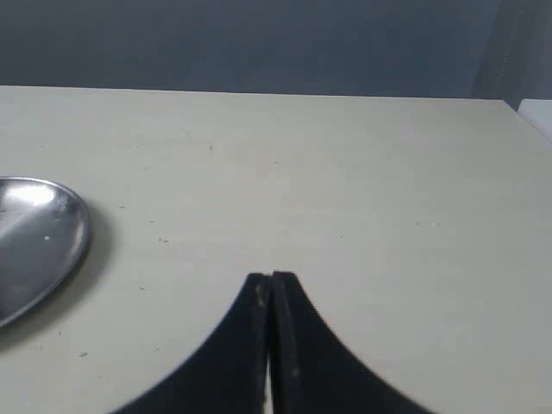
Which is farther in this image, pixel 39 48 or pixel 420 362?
pixel 39 48

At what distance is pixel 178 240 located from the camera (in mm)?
392

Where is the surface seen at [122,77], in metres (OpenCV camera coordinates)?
(-0.305, -0.225, 0.855)

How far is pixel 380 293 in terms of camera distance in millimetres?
347

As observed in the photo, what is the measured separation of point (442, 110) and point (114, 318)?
539mm

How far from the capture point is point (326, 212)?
0.43 m

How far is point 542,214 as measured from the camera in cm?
44.2

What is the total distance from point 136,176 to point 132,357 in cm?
23.1

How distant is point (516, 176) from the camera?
0.50 m

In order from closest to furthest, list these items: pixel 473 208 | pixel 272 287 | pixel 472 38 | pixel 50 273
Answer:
1. pixel 272 287
2. pixel 50 273
3. pixel 473 208
4. pixel 472 38

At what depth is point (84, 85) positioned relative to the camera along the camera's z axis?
0.86 m

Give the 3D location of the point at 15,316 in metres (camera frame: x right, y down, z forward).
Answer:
(-0.182, 0.089, 0.300)

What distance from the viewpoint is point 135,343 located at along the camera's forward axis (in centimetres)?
30.3

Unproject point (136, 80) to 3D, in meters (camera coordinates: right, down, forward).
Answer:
(-0.279, -0.220, 0.862)

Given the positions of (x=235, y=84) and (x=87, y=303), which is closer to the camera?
(x=87, y=303)

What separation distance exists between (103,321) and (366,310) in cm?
20.0

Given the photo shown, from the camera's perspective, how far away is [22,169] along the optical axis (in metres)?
0.48

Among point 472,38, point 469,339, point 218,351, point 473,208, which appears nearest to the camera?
point 218,351

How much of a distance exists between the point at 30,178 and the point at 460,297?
41.3cm

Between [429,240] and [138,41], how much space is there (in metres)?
0.67

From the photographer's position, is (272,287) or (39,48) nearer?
(272,287)

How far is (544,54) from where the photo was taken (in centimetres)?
83.7

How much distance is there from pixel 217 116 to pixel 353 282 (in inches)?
13.59
